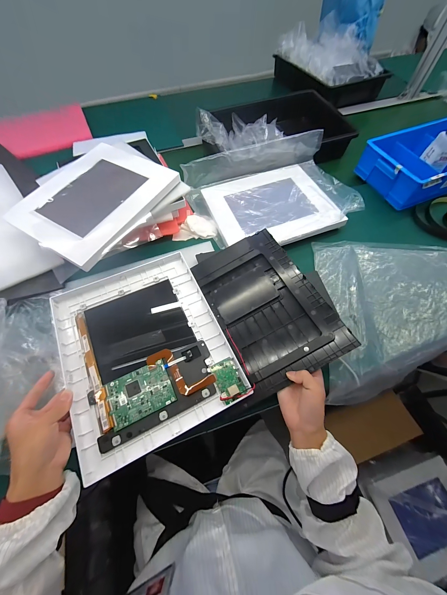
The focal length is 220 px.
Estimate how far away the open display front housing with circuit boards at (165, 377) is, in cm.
38.5
